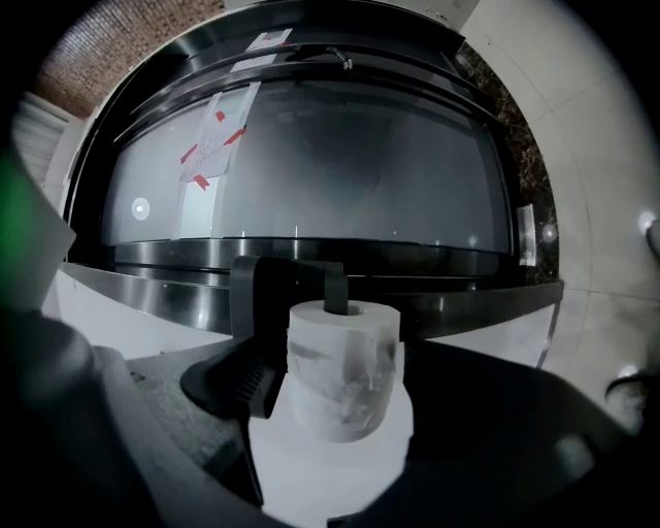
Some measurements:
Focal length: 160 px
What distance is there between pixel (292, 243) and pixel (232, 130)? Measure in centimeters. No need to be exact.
approx. 51 cm

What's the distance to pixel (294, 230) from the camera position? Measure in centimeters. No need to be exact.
approx. 43 cm

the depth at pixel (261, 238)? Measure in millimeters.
approx. 420 mm

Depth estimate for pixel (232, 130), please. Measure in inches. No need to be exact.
approx. 16 in

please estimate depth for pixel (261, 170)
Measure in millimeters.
approx. 423 mm

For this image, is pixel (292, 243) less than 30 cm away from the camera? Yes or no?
no

